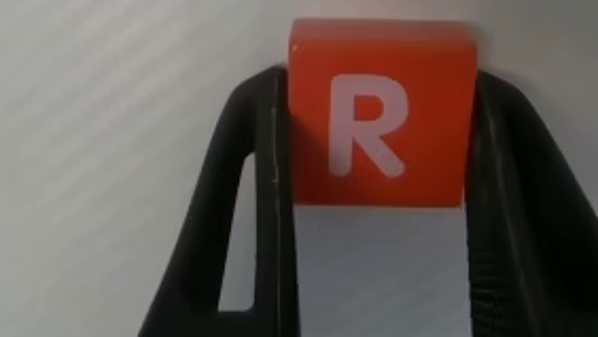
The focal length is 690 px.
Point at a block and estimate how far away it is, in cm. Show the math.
Position in the image: (378, 71)
Opposite edges: (292, 111), (470, 115)
Size in pixels = √((470 - 292)² + (115 - 111)²) = 178 px
Physical size ≈ 2.8 cm
Distance = focal length × physical size / size in pixels = 690 × 2.8 / 178 = 10.9 cm
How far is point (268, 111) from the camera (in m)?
0.107
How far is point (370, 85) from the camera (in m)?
0.107
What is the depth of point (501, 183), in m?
0.093
